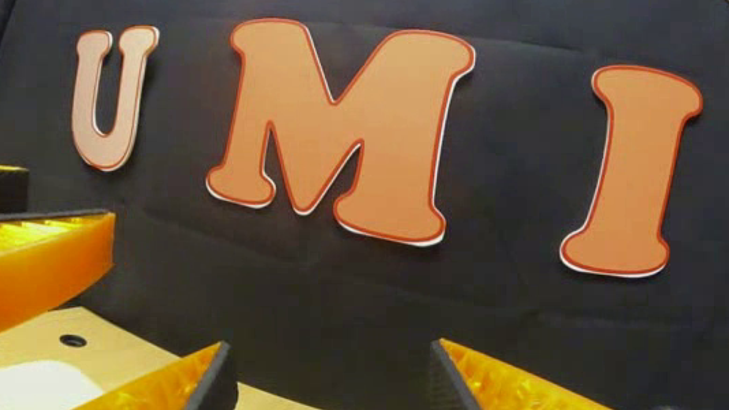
From the viewpoint of this photo, the surface at 464,261 is twenty-one inches away.
The estimated depth of the surface at 93,321 from the camera is thirty inches.
The estimated distance from the surface at 610,63 to the surface at 590,149 is five inches.
In this image, the depth of the surface at 590,149 is roughly eighteen inches.
Measured from the camera, the surface at 440,125 is twenty inches away.
The camera sees the surface at 449,335 at a depth of twenty-one inches.
The distance between the lens and the surface at 352,129 is twenty-two inches.
